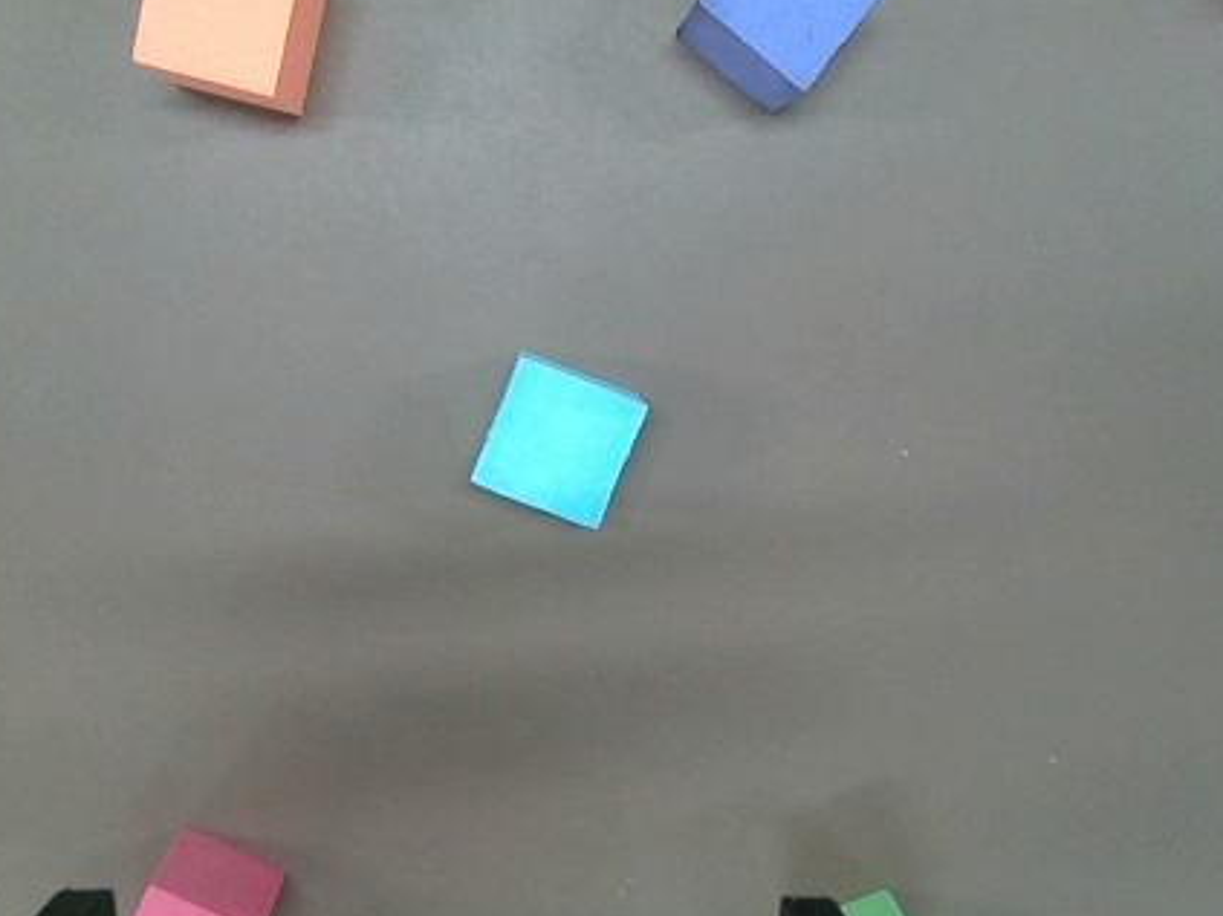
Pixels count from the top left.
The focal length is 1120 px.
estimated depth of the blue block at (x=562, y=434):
491 mm.
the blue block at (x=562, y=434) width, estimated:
60 mm.
